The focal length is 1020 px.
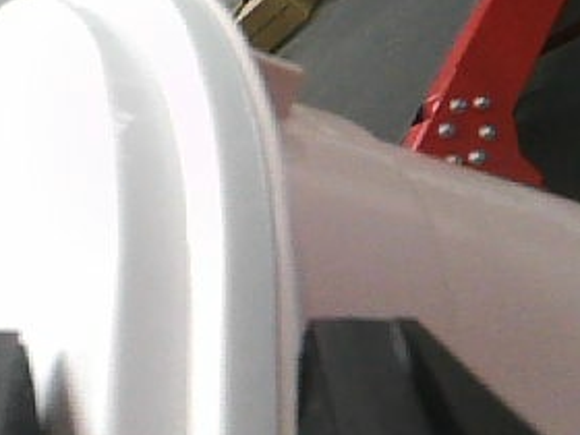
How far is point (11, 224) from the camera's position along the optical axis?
0.146 metres

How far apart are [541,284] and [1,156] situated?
0.326ft

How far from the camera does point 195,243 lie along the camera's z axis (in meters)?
0.125

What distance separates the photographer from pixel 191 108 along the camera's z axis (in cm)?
13.5

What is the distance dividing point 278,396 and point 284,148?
0.145 feet

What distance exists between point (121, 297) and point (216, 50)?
0.041m

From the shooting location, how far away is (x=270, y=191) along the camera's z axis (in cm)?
13.1

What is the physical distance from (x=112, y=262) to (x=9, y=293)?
0.025m

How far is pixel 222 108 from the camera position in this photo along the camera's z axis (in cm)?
13.4

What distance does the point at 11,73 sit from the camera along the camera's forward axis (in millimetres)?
166

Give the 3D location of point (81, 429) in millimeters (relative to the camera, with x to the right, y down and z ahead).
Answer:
(-22, 23, 110)

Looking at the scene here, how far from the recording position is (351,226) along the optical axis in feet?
0.526

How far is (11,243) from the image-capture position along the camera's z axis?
0.470 ft

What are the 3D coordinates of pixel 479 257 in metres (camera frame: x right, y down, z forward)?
(0.032, 0.007, 0.184)

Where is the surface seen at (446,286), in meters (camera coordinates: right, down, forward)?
(0.025, 0.011, 0.175)

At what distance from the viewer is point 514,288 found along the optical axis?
0.188 m
